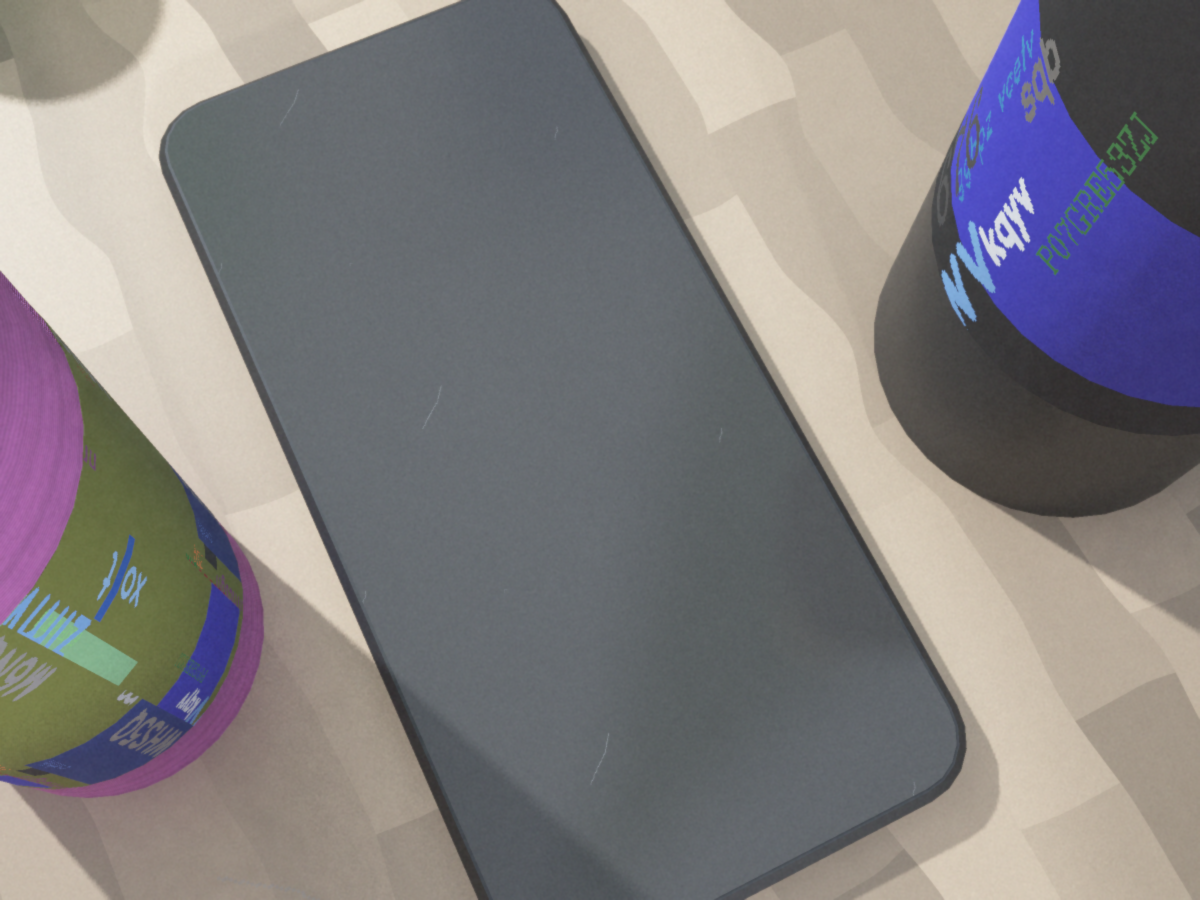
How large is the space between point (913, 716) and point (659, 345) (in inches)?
2.78

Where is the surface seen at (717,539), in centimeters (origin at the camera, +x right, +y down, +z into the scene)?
(1.8, 1.4, 21.4)

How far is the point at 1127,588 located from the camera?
0.221 m

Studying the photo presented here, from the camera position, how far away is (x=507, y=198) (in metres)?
0.233

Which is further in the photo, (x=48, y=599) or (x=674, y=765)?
(x=674, y=765)

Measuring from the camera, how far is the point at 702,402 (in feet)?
0.726

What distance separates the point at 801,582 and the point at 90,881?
0.378 ft

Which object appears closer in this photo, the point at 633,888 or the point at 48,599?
the point at 48,599

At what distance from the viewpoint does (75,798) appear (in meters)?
0.207

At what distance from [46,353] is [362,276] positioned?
0.329 ft

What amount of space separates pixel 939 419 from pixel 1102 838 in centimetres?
6.8

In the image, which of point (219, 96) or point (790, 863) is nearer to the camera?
point (790, 863)

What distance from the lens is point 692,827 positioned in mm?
199

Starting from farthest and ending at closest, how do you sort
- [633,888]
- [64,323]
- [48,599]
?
[64,323] → [633,888] → [48,599]

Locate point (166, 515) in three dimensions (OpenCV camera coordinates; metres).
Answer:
(-0.052, 0.008, 0.164)

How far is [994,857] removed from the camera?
207mm

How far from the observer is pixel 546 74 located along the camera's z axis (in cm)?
24.1

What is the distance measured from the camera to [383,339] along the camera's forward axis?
0.734ft

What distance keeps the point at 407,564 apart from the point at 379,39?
0.096 meters

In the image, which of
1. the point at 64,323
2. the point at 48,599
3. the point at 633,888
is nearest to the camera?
the point at 48,599

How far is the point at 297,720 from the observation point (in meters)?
0.211

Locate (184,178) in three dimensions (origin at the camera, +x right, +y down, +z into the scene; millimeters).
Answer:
(-70, -46, 233)
